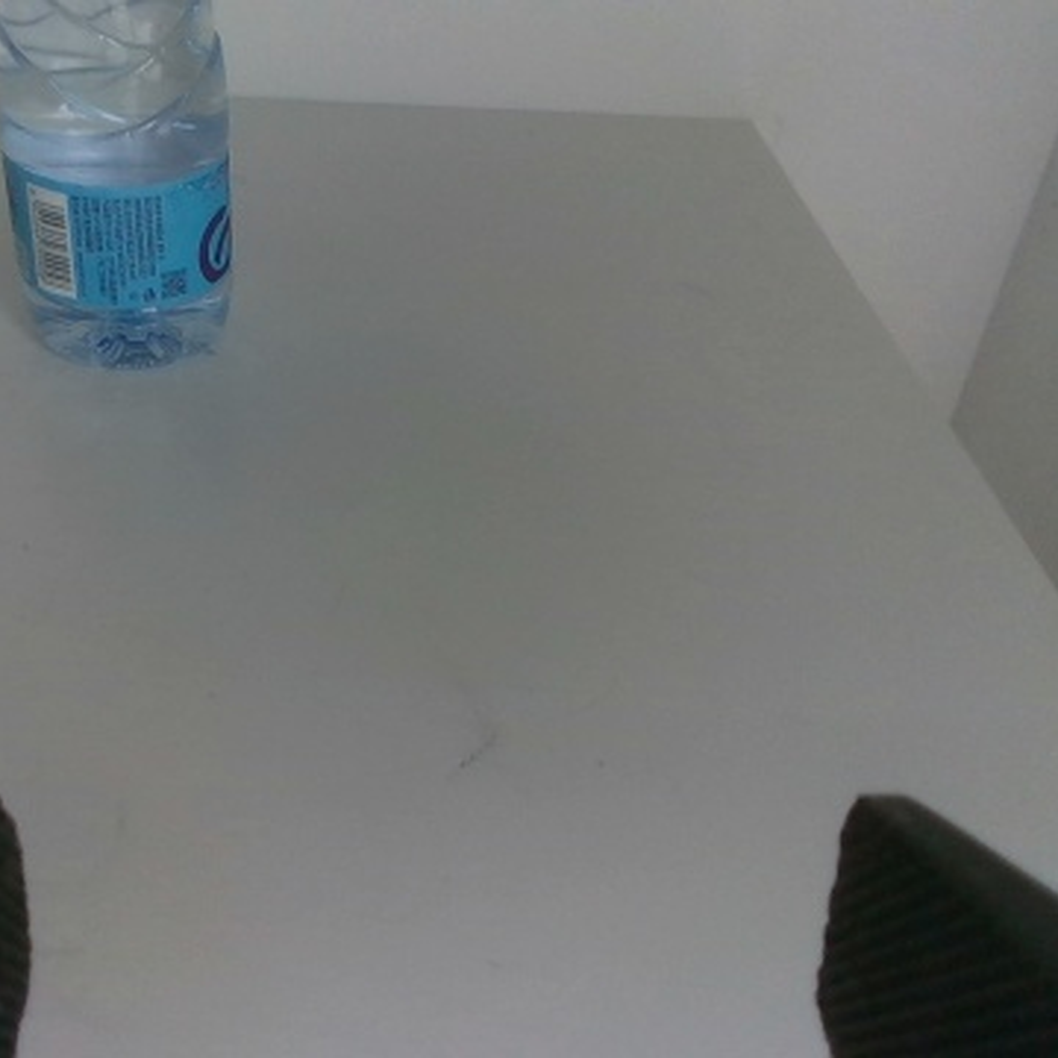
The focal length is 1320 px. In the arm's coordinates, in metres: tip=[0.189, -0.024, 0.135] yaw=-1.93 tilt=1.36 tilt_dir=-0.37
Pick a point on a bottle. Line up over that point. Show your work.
Bottle: at (107, 63)
Going straight down, the gripper lands: below the picture
Error right in the picture: about -0.077 m
Error up in the picture: about 0.293 m
Picture right, in the arm's axes = (cos(yaw), sin(yaw)) = (cos(-1.93), sin(-1.93)) = (-0.352, -0.936)
Picture up, in the arm's axes = (-sin(yaw), cos(yaw)) = (0.936, -0.352)
Move = error right * picture right + error up * picture up = -0.077 * (-0.352, -0.936) + 0.293 * (0.936, -0.352) = (0.301, -0.031) m
Goal = tip + move = (0.189, -0.024) + (0.301, -0.031) = (0.490, -0.055) m
Distance to move = sqrt(0.301^2 + (-0.031)^2) = 0.303 m
Lined up to begin with (within 0.02 m)? 0.303 >= 0.02, so no
